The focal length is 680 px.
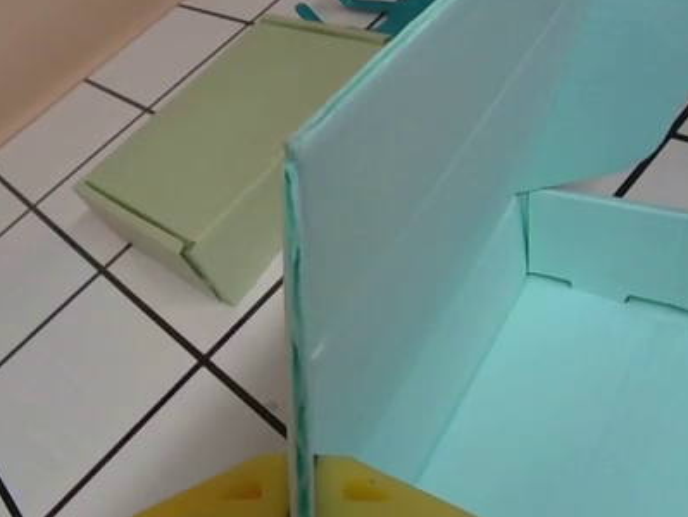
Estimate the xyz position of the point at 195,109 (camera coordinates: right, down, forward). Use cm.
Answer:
(-7.9, -7.9, 35.5)

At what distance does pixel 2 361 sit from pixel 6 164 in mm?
189

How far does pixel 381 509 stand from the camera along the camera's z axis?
7.6cm

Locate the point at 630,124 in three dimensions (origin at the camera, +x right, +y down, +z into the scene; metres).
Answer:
(0.084, -0.039, 0.205)

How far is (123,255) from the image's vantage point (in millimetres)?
362

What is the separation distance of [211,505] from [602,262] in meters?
0.196

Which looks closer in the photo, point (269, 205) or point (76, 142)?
point (269, 205)

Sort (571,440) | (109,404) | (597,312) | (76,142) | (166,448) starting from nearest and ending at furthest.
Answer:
(571,440) < (597,312) < (166,448) < (109,404) < (76,142)

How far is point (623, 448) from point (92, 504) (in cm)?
19.8

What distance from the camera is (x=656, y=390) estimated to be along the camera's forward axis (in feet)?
0.732

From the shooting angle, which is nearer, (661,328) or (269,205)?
(661,328)

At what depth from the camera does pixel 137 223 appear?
309 millimetres

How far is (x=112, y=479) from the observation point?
10.78 inches

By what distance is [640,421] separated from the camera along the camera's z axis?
21.9cm

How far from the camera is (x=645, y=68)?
0.617 ft

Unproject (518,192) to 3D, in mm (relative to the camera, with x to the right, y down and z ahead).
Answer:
(58, -22, 233)

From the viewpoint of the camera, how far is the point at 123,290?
1.131ft

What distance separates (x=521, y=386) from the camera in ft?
0.778

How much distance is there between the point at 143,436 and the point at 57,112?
30.8 centimetres

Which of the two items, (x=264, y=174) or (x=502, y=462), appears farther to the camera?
(x=264, y=174)

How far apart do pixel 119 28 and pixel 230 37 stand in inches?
5.11

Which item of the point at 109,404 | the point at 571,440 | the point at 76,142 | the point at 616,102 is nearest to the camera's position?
the point at 616,102

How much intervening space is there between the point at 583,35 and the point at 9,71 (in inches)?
18.25
